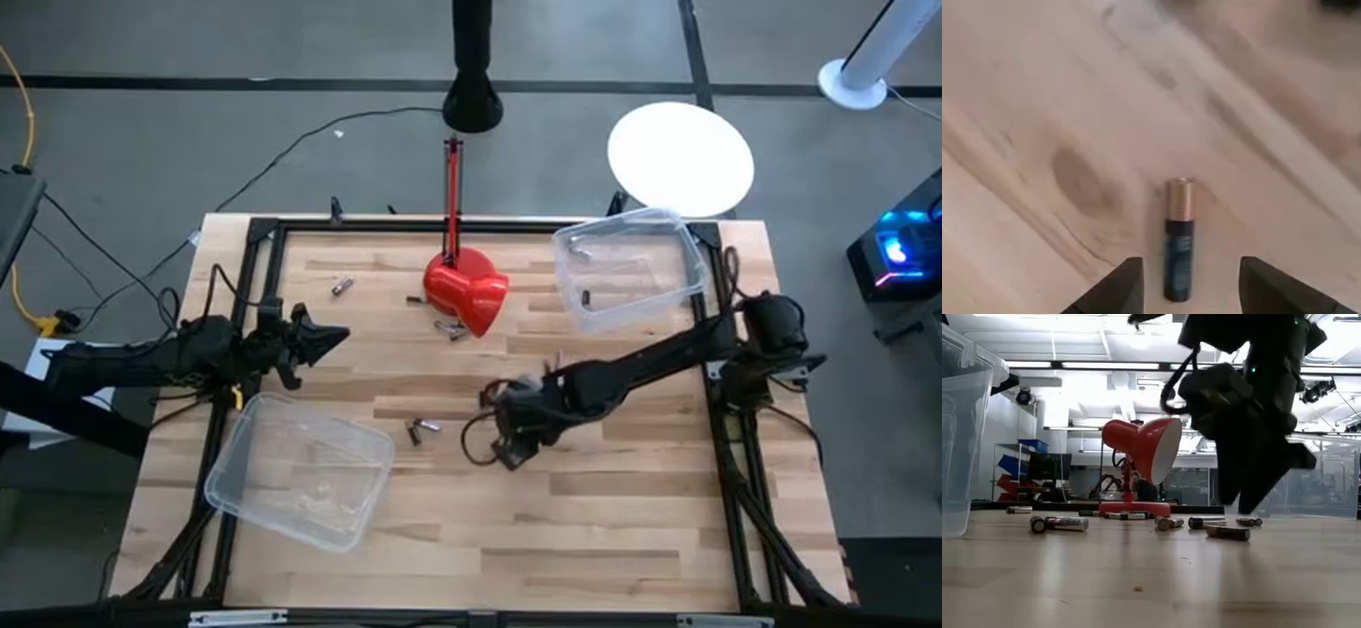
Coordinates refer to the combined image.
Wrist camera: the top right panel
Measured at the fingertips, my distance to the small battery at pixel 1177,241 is 2.3 cm.
